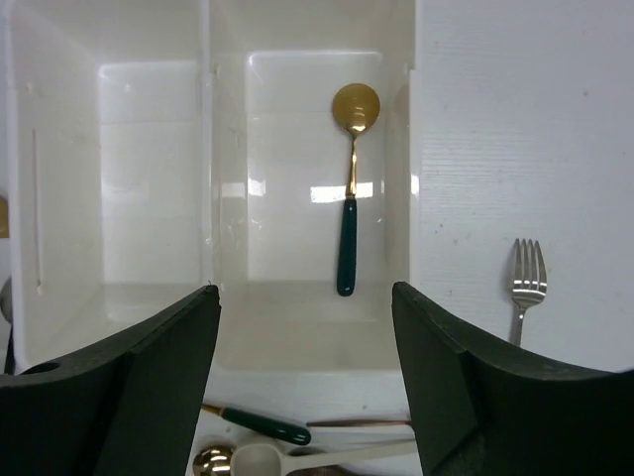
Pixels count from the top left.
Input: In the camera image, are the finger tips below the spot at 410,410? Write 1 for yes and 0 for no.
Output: 0
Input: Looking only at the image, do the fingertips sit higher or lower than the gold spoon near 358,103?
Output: lower
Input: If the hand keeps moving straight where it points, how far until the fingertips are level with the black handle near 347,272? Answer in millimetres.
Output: 116
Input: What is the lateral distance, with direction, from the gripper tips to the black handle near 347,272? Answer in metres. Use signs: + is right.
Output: +0.030
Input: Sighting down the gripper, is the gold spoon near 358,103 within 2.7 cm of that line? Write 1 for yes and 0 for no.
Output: 0
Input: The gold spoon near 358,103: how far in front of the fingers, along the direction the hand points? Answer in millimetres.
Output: 219
